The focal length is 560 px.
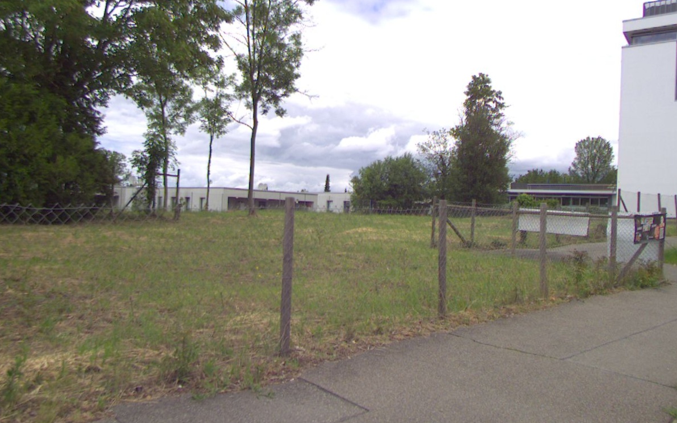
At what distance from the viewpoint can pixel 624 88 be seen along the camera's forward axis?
235ft

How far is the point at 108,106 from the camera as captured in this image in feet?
69.3

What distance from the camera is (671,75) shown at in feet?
226

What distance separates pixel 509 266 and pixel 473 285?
241cm

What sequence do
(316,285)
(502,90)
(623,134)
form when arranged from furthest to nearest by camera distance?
1. (623,134)
2. (502,90)
3. (316,285)

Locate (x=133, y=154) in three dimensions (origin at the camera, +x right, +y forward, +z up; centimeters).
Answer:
(-841, 2267, 223)

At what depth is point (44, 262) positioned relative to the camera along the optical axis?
8.72 metres

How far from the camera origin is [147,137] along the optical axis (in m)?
23.1

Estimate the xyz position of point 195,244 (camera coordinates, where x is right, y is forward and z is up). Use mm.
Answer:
(-3343, 13016, -748)

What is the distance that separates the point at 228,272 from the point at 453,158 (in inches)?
2032

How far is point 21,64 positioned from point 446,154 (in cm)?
4369

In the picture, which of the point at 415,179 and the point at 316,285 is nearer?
the point at 316,285

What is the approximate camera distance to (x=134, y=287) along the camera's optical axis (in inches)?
272

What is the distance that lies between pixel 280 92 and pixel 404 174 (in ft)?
95.5

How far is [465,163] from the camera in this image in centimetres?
5588

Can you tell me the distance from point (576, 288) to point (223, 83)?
1202 inches

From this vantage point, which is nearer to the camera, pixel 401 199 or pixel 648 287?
pixel 648 287

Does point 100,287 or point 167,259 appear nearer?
point 100,287

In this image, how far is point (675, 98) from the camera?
6852 cm

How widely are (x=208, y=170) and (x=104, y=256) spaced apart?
85.0 ft

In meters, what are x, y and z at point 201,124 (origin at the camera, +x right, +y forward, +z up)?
(-8.68, 35.29, 5.29)

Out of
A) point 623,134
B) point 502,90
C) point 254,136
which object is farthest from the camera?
point 623,134

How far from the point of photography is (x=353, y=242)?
13.7 m
